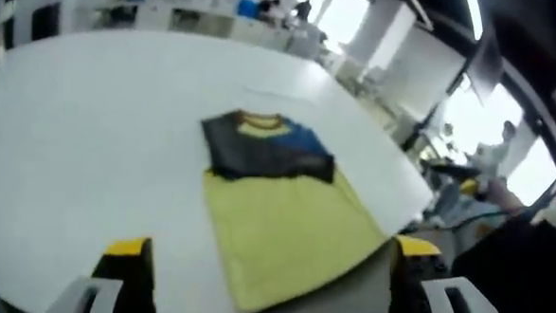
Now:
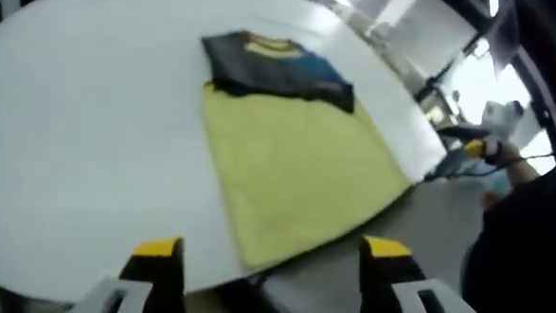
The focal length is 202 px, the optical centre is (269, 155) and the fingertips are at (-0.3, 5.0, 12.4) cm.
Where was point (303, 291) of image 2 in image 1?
out of view
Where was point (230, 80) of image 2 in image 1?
[226, 168]
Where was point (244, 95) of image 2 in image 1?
[238, 178]
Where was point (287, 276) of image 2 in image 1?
out of view
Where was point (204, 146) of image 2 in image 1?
[206, 225]
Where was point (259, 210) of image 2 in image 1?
[251, 270]
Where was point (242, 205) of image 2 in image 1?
[237, 266]
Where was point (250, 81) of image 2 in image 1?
[243, 166]
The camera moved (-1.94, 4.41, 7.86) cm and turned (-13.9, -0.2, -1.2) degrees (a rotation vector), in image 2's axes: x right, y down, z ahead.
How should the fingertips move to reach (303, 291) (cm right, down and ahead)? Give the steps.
Same point in image 1: out of view, so can't triangulate
Depth ≈ 17.8 cm
Right of the camera ≈ 3.6 cm
Down from the camera ≈ 14.5 cm
From the fingertips = (right, down, depth) - fingertips = (3.6, 14.5, 17.8) - (-0.3, 5.0, 12.4) = (3.9, 9.5, 5.4) cm
If I closed now, would that point be between the fingertips? no
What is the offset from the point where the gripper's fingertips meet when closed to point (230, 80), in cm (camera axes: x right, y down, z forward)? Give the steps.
Same point in image 1: (226, 168)
Lens distortion: too large to triangulate
Depth ≈ 28.1 cm
Right of the camera ≈ -5.8 cm
Down from the camera ≈ -11.2 cm
From the fingertips = (right, down, depth) - fingertips = (-5.8, -11.2, 28.1) - (-0.3, 5.0, 12.4) = (-5.5, -16.2, 15.7) cm
If I closed now, would that point be between the fingertips? no
